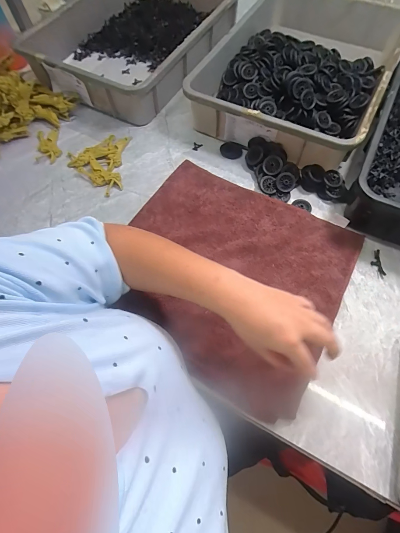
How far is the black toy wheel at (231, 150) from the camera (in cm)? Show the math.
Edge pixels: (219, 150), (242, 150)
Physical size ≈ 5.0 cm
Size in pixels = 242 − 219 = 23 px
Focal length ≈ 280 px
Distance = focal length × physical size / size in pixels = 280 × 5.0 / 23 = 60.9 cm
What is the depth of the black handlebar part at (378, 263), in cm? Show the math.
Edge pixels: (374, 250), (382, 278)
Physical size ≈ 5.0 cm
Size in pixels = √((382 − 374)² + (278 − 250)²) = 29 px
Distance = focal length × physical size / size in pixels = 280 × 5.0 / 29 = 48.3 cm
